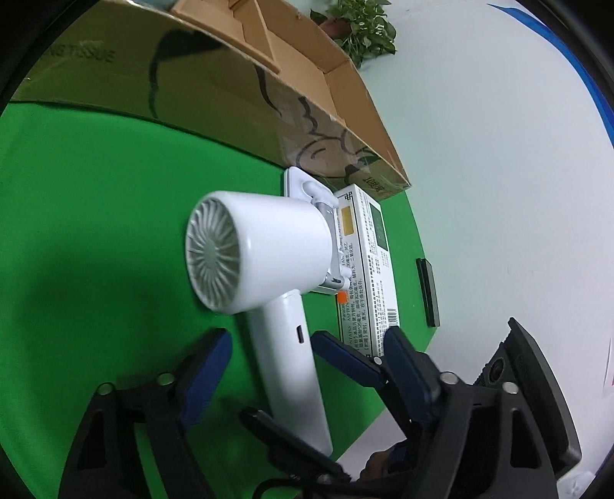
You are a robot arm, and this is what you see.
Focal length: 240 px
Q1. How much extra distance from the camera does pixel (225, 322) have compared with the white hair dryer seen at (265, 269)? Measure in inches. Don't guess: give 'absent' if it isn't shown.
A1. 1.1 in

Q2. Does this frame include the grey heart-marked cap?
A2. no

